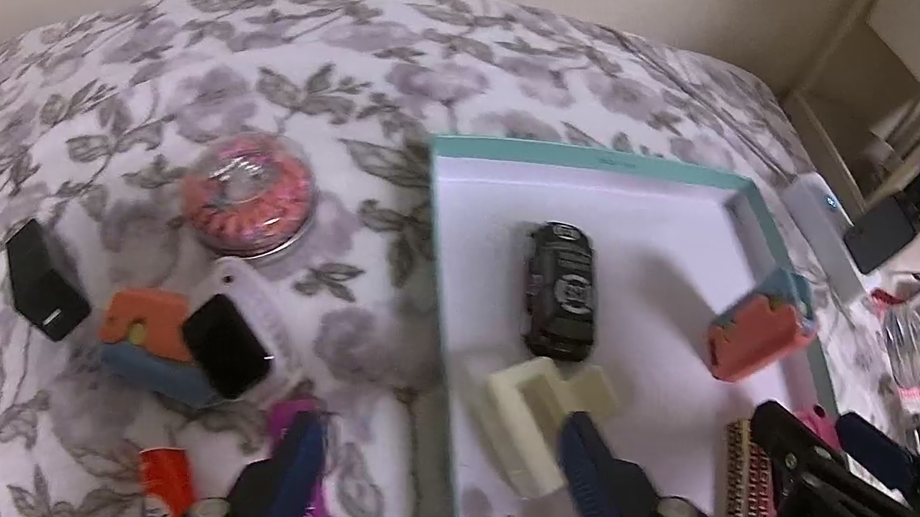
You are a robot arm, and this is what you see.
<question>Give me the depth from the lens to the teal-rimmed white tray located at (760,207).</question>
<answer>10.2 inches.</answer>
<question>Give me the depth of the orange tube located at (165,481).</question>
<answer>5.8 inches.</answer>
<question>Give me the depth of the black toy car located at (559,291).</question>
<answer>7.8 inches.</answer>
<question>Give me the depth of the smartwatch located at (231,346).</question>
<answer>6.2 inches.</answer>
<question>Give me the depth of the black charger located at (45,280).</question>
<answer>6.2 inches.</answer>
